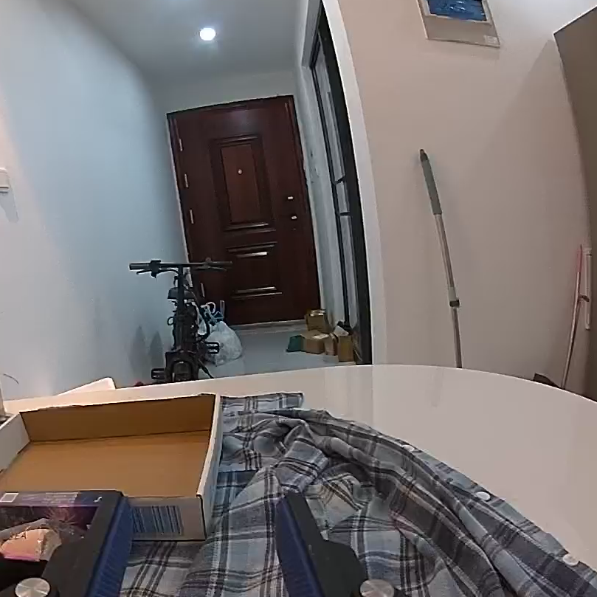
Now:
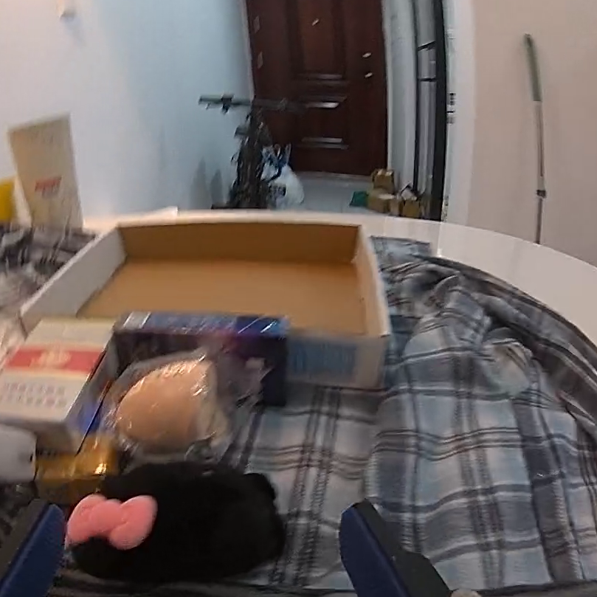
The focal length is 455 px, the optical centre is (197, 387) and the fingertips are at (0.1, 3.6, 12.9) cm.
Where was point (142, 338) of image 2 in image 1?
[14, 510]
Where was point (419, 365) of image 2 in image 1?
[238, 514]
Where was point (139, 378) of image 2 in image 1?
[4, 541]
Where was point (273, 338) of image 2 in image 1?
[100, 508]
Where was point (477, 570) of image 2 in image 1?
out of view
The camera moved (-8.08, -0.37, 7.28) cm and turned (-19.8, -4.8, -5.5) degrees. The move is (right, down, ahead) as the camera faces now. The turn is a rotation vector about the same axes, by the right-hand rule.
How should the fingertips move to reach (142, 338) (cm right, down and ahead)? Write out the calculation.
In image 1: (14, 510)
Lens distortion: too large to triangulate
Estimated depth ≈ 25.0 cm
Right of the camera = (x − centre x) × depth ÷ focal length = (142 − 197) × 25.0 ÷ 455 = -3.0 cm
Down from the camera = (y − centre y) × depth ÷ focal length = (338 − 387) × 25.0 ÷ 455 = -2.7 cm
Offset = (right, down, depth) − fingertips = (-3.0, -2.7, 25.0) − (0.1, 3.6, 12.9) = (-3.1, -6.3, 12.1) cm
Would the fingertips close on that exact spot? no
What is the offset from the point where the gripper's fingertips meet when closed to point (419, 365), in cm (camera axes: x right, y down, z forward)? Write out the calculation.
In image 1: (238, 514)
Lens distortion: too large to triangulate
Estimated depth ≈ 24.6 cm
Right of the camera ≈ 13.2 cm
Down from the camera ≈ -1.3 cm
Offset = (right, down, depth) − fingertips = (13.2, -1.3, 24.6) − (0.1, 3.6, 12.9) = (13.1, -4.9, 11.7) cm
Would the fingertips close on that exact spot? no
